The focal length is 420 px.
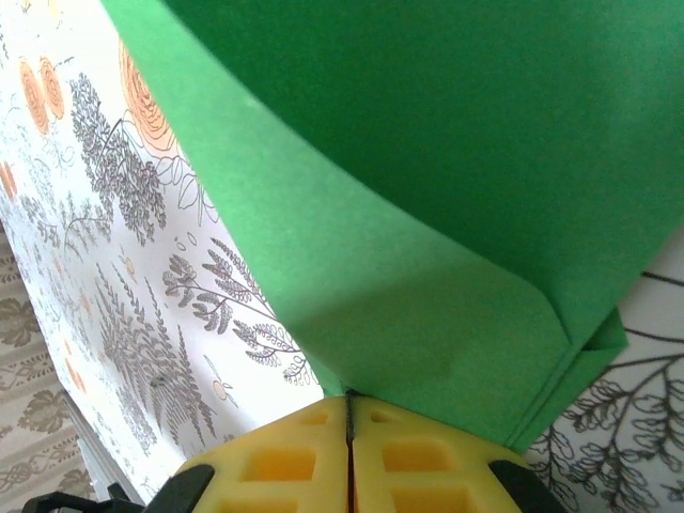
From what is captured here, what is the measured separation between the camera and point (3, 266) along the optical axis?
0.529 metres

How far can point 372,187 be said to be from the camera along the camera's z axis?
6.6cm

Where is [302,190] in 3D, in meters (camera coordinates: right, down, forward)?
(-0.007, -0.011, 0.071)

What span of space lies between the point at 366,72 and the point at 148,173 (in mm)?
104

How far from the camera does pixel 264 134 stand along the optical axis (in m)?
0.071

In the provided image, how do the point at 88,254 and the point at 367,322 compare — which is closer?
the point at 367,322

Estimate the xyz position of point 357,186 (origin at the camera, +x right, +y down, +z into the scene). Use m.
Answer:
(0.002, -0.011, 0.065)

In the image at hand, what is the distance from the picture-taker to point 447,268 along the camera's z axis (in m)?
0.061

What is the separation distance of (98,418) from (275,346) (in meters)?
0.382

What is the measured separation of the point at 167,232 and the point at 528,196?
123 millimetres

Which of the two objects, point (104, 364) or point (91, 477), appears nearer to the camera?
point (104, 364)

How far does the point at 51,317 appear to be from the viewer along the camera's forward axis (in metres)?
0.429

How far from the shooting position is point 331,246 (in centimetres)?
7.3

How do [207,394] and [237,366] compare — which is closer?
[237,366]

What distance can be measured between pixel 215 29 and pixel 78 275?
257 millimetres

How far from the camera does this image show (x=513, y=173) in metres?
0.052

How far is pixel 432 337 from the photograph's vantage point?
0.223 feet

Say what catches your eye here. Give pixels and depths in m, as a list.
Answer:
- green paper (428, 160): 0.059 m
